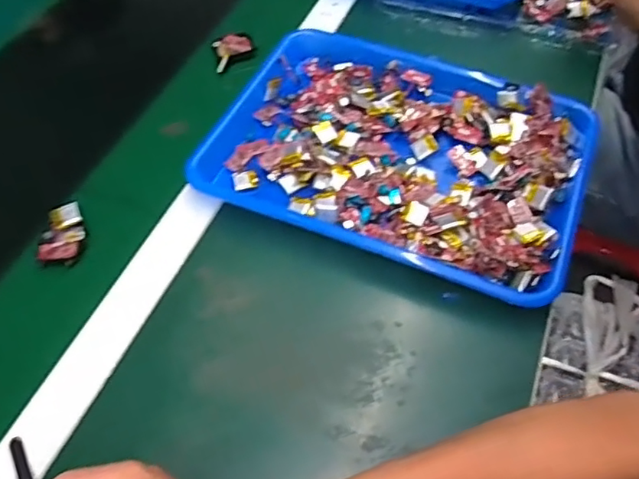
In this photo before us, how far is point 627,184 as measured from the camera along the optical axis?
720mm

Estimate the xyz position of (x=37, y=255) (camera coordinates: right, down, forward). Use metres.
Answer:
(-0.236, 0.014, 0.473)

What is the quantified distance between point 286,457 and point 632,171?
1.951 feet

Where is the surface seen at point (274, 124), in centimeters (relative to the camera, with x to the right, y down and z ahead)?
(-4.3, -11.1, 55.0)

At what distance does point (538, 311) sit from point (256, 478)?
0.813 ft

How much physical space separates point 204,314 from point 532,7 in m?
0.524

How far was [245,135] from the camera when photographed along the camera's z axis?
543 millimetres

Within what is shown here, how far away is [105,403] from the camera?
0.397 meters

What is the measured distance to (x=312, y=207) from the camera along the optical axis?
0.481 meters

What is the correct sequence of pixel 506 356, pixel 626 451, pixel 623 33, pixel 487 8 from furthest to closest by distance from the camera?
1. pixel 623 33
2. pixel 487 8
3. pixel 506 356
4. pixel 626 451

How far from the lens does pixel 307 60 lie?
23.88 inches

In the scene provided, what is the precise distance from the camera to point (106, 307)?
444mm

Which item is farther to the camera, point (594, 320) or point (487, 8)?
point (594, 320)

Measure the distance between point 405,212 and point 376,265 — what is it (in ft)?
0.176

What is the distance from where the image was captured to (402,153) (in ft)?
1.781

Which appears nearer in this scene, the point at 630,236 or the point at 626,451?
the point at 626,451

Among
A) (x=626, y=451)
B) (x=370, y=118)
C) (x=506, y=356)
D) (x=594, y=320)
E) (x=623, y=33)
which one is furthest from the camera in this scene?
(x=623, y=33)

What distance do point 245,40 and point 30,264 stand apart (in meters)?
0.333

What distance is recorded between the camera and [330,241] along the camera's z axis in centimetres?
47.1

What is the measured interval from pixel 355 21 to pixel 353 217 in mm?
317

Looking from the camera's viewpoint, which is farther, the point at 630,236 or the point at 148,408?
the point at 630,236

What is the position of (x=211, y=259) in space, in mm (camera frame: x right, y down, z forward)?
(-90, 17, 469)

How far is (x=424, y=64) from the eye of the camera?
0.586 m
